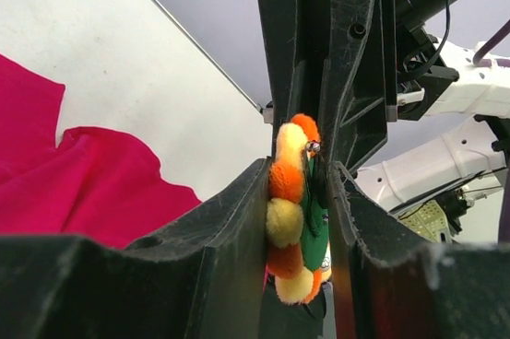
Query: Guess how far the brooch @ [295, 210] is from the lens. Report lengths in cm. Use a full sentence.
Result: Seen from the camera, the brooch @ [295, 210] lies at a depth of 13.5 cm.
